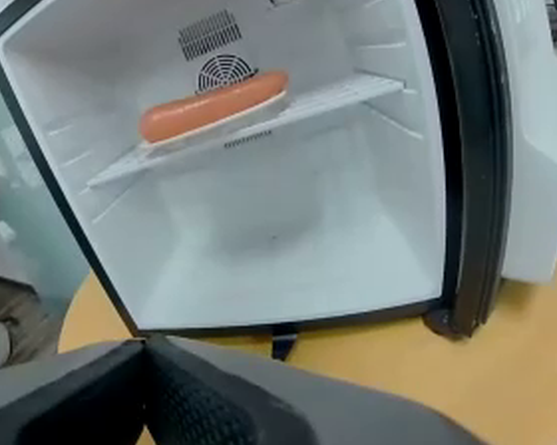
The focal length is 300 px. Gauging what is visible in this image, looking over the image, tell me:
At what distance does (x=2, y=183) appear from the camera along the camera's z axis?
111.7 cm

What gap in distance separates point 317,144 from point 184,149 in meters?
0.23

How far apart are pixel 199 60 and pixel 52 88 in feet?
0.72

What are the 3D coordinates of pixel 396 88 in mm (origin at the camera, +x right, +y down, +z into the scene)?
(112, -115, 270)

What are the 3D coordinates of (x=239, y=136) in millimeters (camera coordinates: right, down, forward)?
(-35, -84, 290)

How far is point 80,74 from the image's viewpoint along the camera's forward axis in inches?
12.61

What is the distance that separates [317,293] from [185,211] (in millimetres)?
272

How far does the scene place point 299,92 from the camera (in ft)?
1.40

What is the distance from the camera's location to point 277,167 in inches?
19.06

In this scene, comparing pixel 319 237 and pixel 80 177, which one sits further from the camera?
pixel 319 237

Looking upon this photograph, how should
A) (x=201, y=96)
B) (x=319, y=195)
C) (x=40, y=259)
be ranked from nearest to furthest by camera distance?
(x=201, y=96) < (x=319, y=195) < (x=40, y=259)

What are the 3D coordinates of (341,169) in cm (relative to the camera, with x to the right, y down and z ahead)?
(9.8, -7.9, 48.5)

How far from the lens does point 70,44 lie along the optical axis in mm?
277

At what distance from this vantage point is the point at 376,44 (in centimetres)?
29.1

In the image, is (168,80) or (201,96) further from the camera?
(168,80)

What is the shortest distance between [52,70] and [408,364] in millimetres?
540

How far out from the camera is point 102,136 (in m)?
0.35

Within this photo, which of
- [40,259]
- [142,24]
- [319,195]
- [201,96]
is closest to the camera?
[201,96]

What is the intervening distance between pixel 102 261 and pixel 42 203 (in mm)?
1209

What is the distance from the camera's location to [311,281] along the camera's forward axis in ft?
1.29

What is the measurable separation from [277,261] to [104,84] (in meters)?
0.38

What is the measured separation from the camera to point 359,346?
0.37 metres
